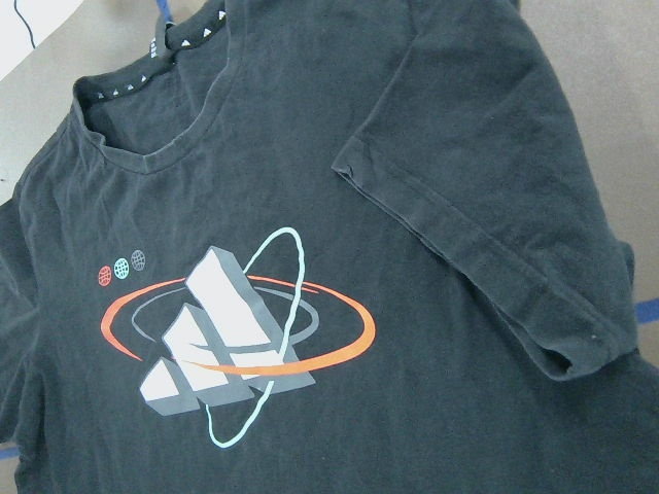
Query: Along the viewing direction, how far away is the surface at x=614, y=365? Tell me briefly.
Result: Looks like 22.0 cm.
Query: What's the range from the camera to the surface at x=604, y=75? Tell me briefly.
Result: Around 24.0 cm.
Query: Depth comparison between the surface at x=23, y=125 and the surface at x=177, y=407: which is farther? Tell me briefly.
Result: The surface at x=23, y=125 lies farther out.
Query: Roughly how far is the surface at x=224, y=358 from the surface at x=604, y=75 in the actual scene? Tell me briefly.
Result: Roughly 29.3 cm in a straight line.
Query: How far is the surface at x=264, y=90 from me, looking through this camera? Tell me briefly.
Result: Close to 34.4 cm.
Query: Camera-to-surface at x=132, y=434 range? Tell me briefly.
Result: That's 38.6 cm.
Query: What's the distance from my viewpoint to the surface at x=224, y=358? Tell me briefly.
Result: 34.5 cm.
